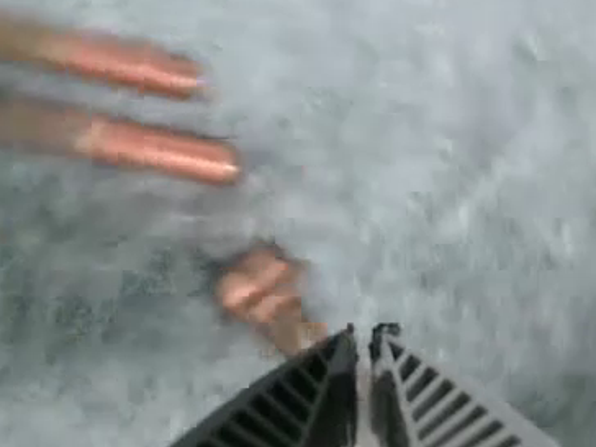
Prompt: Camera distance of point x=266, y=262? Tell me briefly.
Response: I'd estimate 5.8 in.

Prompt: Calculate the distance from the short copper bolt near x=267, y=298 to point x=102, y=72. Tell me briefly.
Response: Somewhere around 2.3 in.

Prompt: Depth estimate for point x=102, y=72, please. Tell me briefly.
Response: That's 6.2 in.

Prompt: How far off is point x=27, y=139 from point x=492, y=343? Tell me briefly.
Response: roughly 4.1 in

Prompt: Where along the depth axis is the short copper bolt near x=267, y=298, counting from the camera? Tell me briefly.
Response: 5.7 in from the camera.

